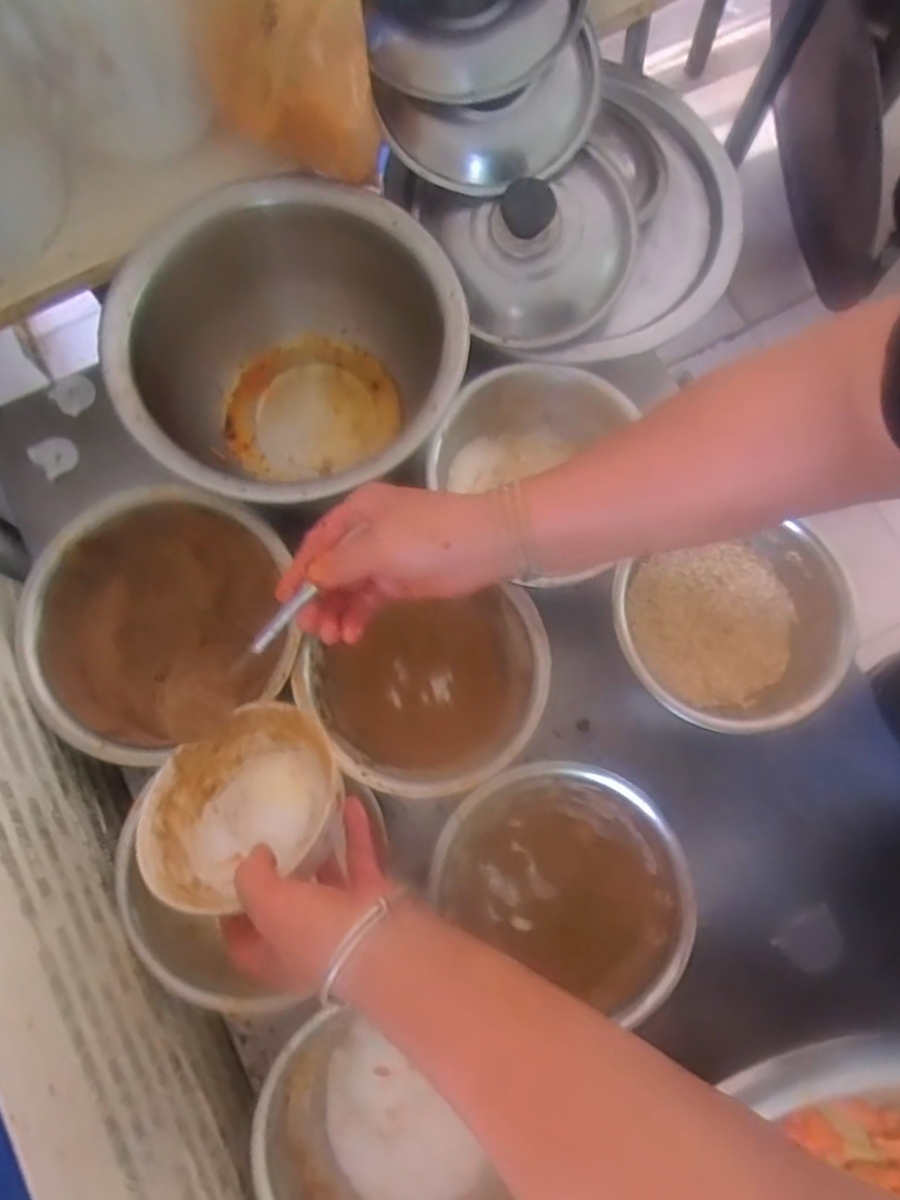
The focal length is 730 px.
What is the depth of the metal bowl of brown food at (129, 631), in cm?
59.8
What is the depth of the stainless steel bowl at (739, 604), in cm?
59.8
